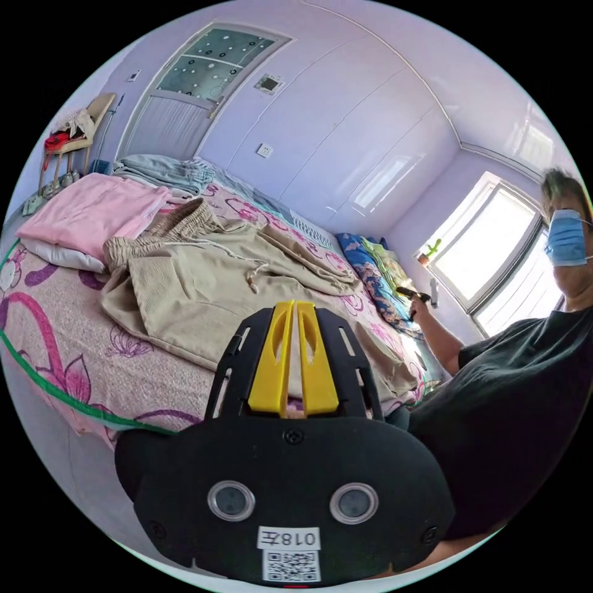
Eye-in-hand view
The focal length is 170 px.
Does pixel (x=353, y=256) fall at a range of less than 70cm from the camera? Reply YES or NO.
NO

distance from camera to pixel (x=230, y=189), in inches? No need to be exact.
approx. 34in

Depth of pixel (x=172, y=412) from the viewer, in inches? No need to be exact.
approx. 6in

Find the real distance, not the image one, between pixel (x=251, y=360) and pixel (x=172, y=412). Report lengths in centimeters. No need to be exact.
approx. 18cm

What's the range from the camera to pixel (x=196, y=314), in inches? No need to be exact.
approx. 9in

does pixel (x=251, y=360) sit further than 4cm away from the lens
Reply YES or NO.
YES

